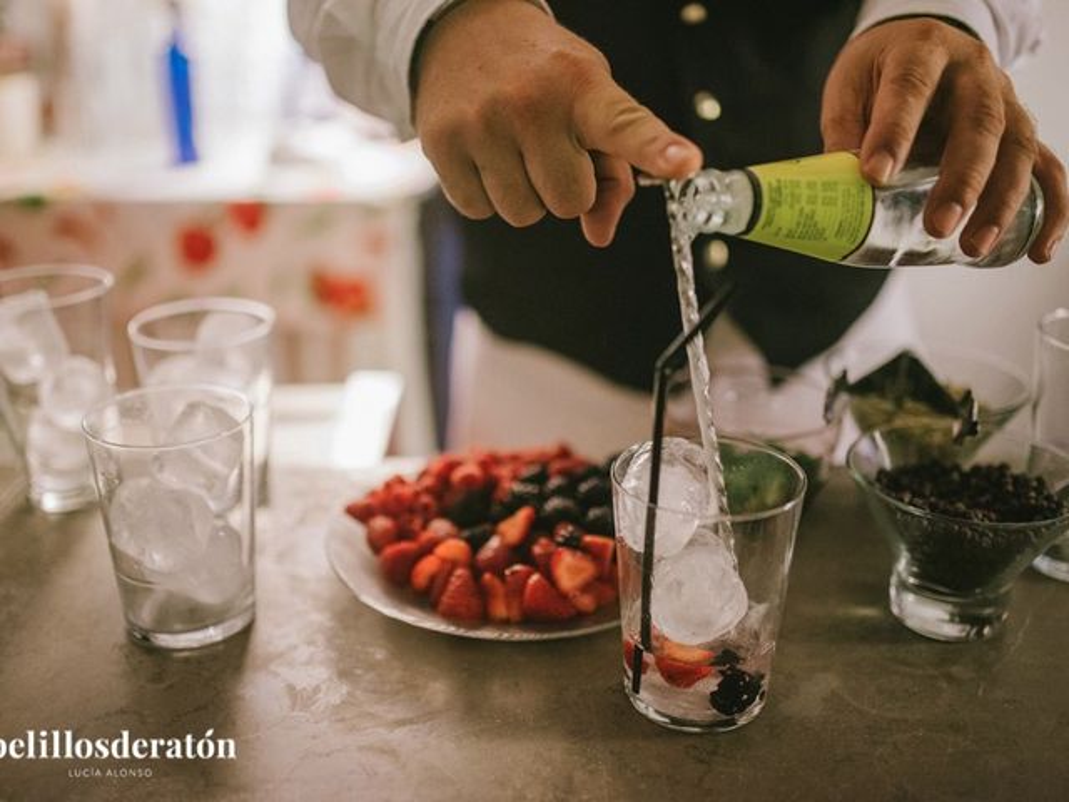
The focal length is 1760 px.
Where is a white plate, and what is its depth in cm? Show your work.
Position in the image: (420, 612)
Opposite edges: (329, 558), (617, 625)
Size in the image = √((617 - 329)² + (625 - 558)²) = 296 px
Real size ≈ 15.5 cm
Depth = focal length × real size / size in the image = 1760 × 15.5 / 296 = 92.2 cm
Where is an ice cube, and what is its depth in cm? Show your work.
Position in the image: (670, 498)
Opposite edges: (640, 552), (685, 440)
Size in the image = √((685 - 640)² + (552 - 440)²) = 121 px
Real size ≈ 5.6 cm
Depth = focal length × real size / size in the image = 1760 × 5.6 / 121 = 81.5 cm
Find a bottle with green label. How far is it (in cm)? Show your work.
Position in the image: (839, 213)
Opposite edges: (678, 196), (1033, 236)
Size in the image = √((1033 - 678)² + (236 - 196)²) = 357 px
Real size ≈ 16.5 cm
Depth = focal length × real size / size in the image = 1760 × 16.5 / 357 = 81.3 cm
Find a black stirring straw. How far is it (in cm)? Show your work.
Position in the image: (655, 466)
Opposite edges: (632, 690), (725, 283)
Size in the image = √((725 - 632)² + (690 - 283)²) = 417 px
Real size ≈ 17.5 cm
Depth = focal length × real size / size in the image = 1760 × 17.5 / 417 = 73.9 cm
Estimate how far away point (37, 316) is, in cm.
104.3
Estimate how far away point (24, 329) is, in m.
1.04
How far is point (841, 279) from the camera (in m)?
1.24
